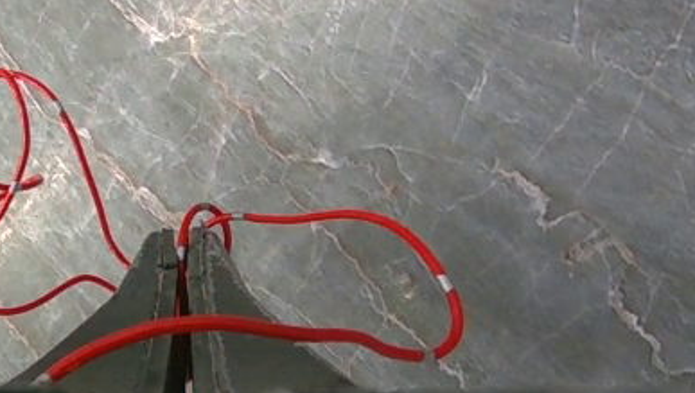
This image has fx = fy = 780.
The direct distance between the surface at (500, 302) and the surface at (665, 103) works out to 5.0 centimeters.
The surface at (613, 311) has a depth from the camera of 16.3 centimeters.
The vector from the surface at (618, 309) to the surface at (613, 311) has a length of 0.1 centimeters.
